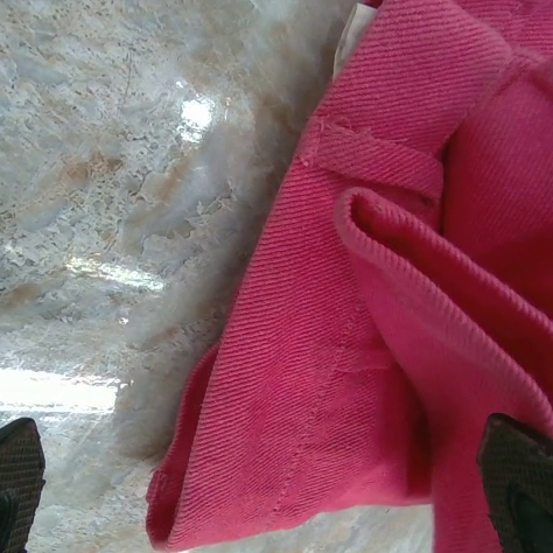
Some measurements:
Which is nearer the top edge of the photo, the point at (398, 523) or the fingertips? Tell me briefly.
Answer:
The fingertips are nearer the top of the photo than the point at (398, 523).
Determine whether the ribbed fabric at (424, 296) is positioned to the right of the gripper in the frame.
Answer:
yep
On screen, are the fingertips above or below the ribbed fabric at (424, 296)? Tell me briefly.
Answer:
The fingertips appear below the ribbed fabric at (424, 296) in the 2D image.
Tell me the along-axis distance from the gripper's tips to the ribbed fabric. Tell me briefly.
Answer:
2.0 cm ahead.
